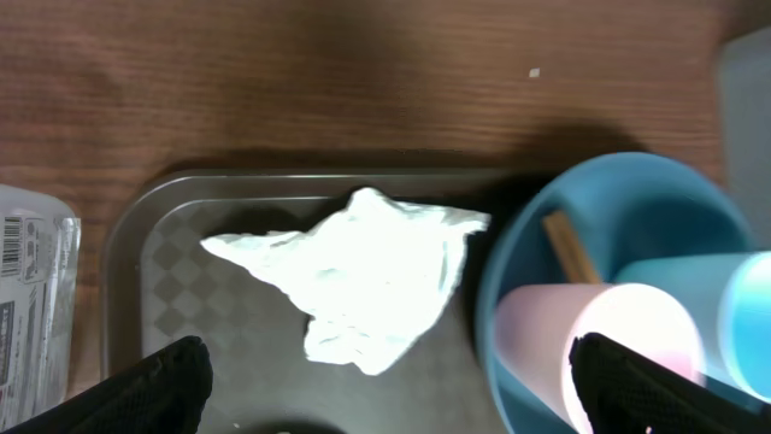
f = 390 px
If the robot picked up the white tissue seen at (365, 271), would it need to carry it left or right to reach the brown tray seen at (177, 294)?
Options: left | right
left
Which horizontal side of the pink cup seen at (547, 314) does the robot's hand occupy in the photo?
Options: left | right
left
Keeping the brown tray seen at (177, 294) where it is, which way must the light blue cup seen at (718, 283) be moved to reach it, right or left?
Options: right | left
left
